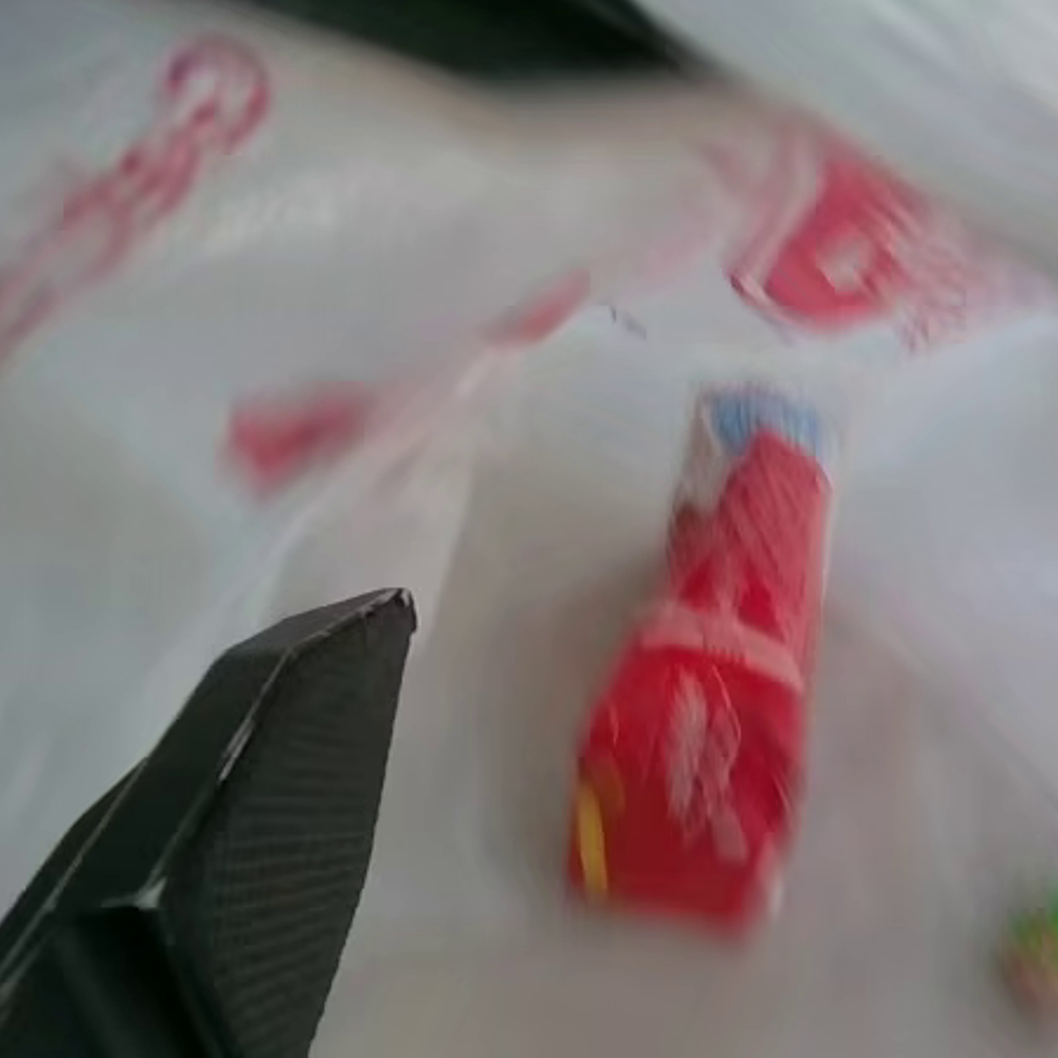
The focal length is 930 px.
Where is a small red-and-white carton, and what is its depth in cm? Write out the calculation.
Location: (701, 659)
Endpoints: (628, 641), (809, 672)
Span in pixels = sqrt((809 - 628)**2 + (672 - 641)**2) = 184 px
True span ~ 3.7 cm
Depth = focal length * true span / span in pixels = 930 * 3.7 / 184 = 18.7 cm
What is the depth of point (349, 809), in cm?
8.4
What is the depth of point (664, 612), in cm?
19.3
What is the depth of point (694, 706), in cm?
17.6
